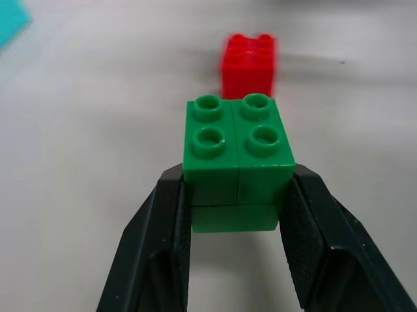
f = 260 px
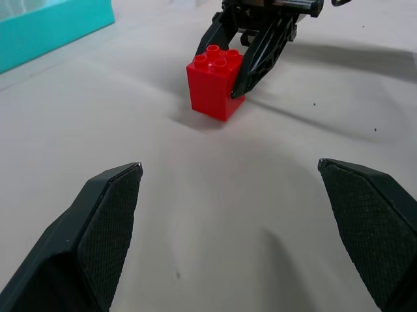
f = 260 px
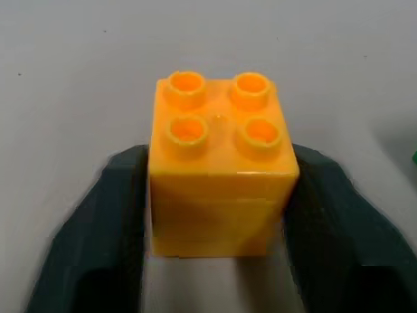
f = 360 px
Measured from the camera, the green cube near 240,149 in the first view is 0.079 metres away.
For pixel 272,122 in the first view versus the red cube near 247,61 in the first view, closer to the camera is pixel 272,122 in the first view.
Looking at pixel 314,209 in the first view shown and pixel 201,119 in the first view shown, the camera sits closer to pixel 314,209 in the first view shown.
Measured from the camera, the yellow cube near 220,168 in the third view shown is 0.078 metres away.
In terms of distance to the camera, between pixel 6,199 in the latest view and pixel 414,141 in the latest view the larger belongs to pixel 414,141 in the latest view.
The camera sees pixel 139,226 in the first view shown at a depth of 0.065 metres.
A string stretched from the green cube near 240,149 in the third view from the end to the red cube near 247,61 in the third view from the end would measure 0.081 metres.
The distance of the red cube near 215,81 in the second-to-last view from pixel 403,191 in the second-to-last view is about 0.130 metres.
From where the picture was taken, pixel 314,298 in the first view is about 0.066 metres away.
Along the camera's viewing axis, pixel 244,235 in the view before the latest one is 0.121 metres out.
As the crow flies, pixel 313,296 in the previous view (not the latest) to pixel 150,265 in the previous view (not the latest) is 0.067 metres.
